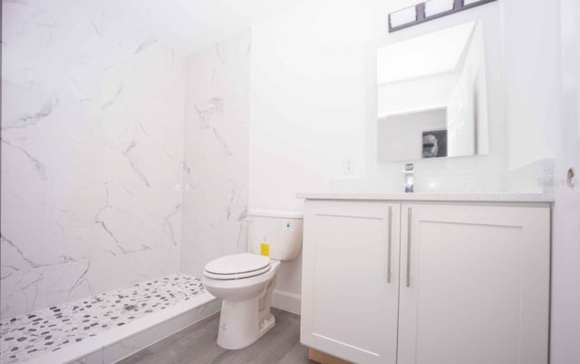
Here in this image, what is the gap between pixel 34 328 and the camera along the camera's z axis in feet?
4.66

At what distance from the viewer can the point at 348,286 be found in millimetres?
1124

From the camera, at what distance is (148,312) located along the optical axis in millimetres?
1604

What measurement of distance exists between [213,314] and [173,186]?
50.5 inches

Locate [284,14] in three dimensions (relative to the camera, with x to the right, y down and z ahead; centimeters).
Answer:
(-5, -134, 202)

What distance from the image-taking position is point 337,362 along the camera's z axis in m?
1.19

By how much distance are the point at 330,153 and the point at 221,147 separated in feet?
3.46

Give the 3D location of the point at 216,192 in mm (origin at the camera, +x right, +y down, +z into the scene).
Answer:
(-674, 99, 2305)

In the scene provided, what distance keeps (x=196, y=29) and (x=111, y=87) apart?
0.87 m

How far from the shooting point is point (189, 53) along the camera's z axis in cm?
257

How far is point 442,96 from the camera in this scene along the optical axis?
148 centimetres

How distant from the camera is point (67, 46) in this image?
151 cm

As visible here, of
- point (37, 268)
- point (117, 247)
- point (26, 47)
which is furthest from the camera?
point (117, 247)

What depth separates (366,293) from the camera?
108 centimetres

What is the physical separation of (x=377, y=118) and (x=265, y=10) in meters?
1.26

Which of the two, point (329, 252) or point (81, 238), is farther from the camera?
point (81, 238)

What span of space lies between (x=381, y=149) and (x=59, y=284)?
2324 mm

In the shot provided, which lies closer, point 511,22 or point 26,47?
point 26,47

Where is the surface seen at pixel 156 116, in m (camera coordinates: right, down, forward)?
(-1.24, -0.60, 2.34)

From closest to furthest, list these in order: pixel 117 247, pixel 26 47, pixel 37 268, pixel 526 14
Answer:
pixel 26 47 < pixel 526 14 < pixel 37 268 < pixel 117 247

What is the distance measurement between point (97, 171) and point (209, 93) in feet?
3.77

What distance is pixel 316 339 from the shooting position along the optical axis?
1189 millimetres

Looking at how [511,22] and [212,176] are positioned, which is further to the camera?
[212,176]
